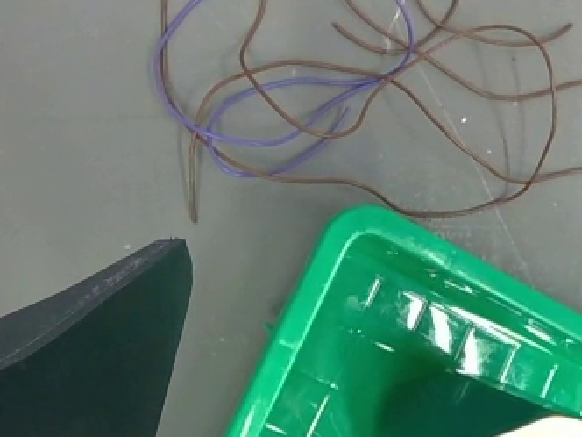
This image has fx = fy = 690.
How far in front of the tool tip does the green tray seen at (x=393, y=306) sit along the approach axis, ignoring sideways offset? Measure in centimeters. 7.9 cm
